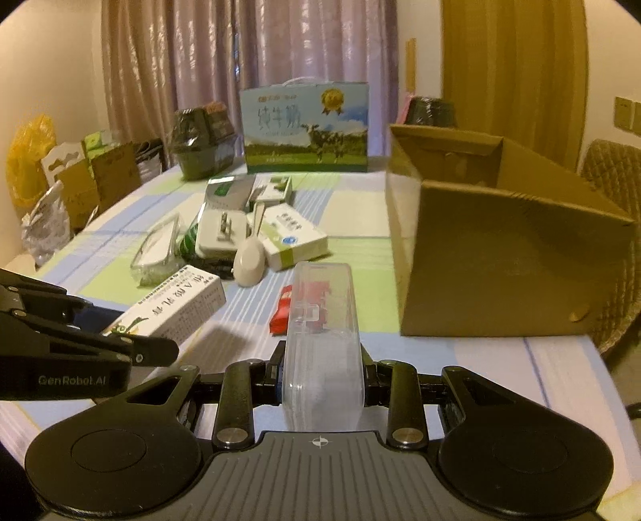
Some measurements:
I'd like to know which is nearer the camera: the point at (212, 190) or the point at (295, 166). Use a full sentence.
The nearer to the camera, of the point at (212, 190) and the point at (295, 166), is the point at (212, 190).

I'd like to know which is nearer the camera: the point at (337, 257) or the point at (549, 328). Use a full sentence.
The nearer to the camera, of the point at (337, 257) and the point at (549, 328), is the point at (549, 328).

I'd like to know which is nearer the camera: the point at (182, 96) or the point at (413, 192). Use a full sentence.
The nearer to the camera, of the point at (182, 96) and the point at (413, 192), is the point at (413, 192).

